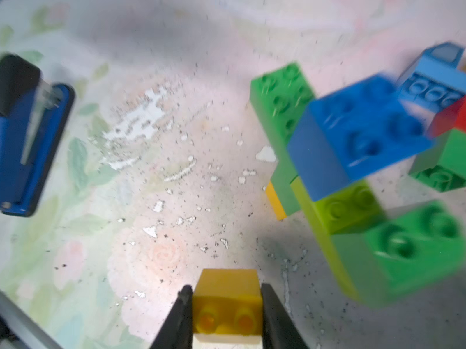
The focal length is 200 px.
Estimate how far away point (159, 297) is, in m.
0.184
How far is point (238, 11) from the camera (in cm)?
27.1
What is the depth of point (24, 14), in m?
0.301
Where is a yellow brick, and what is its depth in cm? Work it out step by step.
Position in the image: (226, 296)
Edge pixels: (192, 302), (262, 302)
Apparent size = 262 - 192 = 70 px
Real size ≈ 2.9 cm
Distance from the camera = focal length * real size / apparent size = 200 * 2.9 / 70 = 8.3 cm
